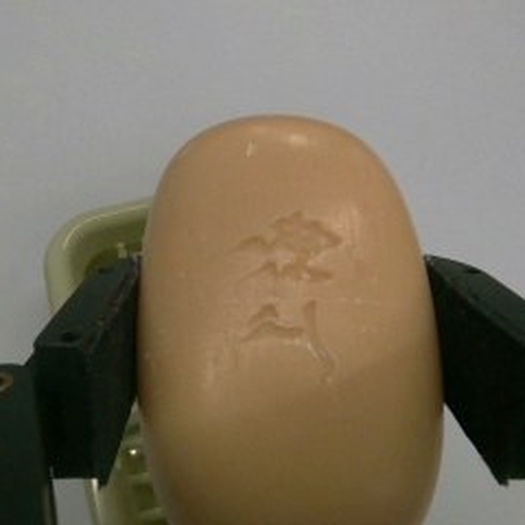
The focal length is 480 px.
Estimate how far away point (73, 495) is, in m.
0.141
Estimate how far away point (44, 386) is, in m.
0.067
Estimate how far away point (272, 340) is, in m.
0.075
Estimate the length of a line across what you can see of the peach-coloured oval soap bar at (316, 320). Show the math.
Real size ≈ 5.1 cm
Opposite edges: (141, 320), (432, 320)
Size in the image = 432 - 141 = 291 px
